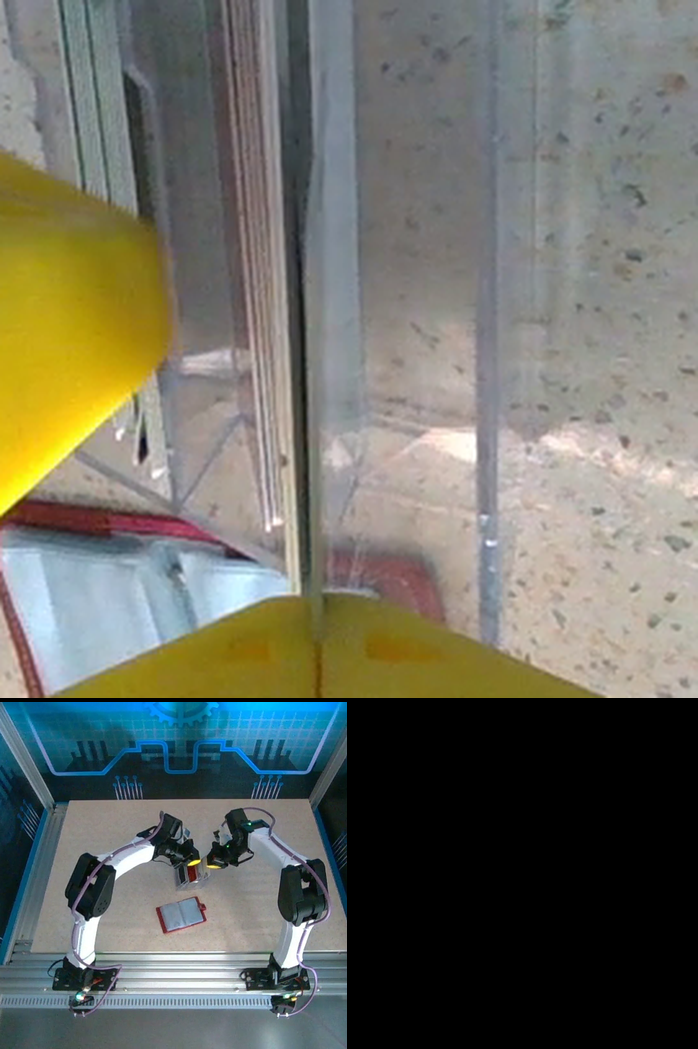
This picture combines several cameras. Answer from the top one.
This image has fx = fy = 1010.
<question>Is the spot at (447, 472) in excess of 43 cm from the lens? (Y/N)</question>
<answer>N</answer>
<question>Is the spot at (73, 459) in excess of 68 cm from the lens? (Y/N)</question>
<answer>N</answer>
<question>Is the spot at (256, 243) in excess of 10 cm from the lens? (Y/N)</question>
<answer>Y</answer>
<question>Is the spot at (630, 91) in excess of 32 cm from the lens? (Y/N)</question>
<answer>N</answer>
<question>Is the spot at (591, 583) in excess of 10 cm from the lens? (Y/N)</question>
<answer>Y</answer>
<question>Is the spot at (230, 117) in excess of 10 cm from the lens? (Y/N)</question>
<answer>Y</answer>
